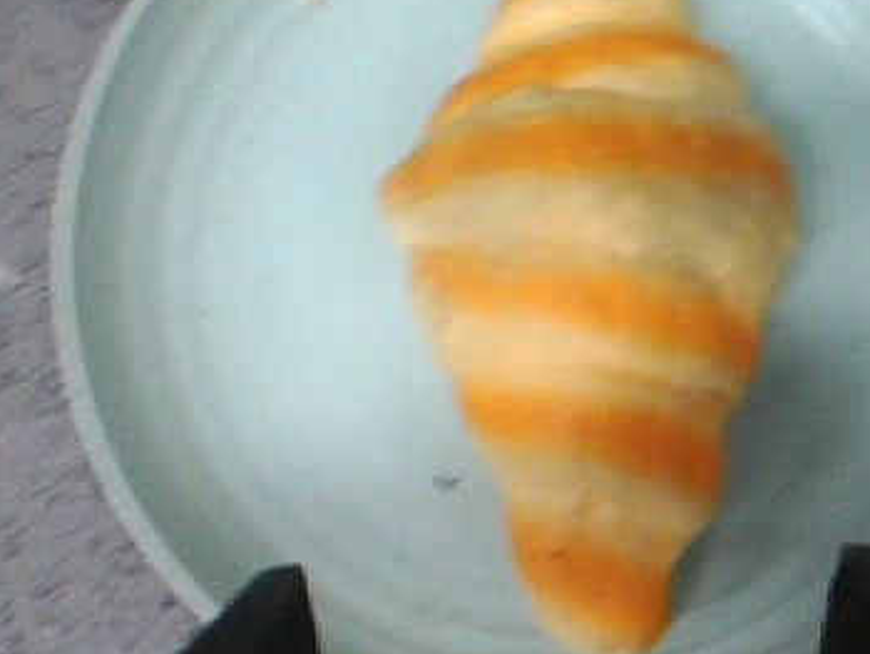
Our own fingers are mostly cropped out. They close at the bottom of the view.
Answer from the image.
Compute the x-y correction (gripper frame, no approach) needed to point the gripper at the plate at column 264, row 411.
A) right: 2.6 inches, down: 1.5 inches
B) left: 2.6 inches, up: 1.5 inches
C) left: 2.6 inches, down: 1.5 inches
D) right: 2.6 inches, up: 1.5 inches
C
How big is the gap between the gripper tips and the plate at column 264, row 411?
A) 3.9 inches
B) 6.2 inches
B
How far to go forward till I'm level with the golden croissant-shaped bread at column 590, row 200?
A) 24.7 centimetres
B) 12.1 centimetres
B
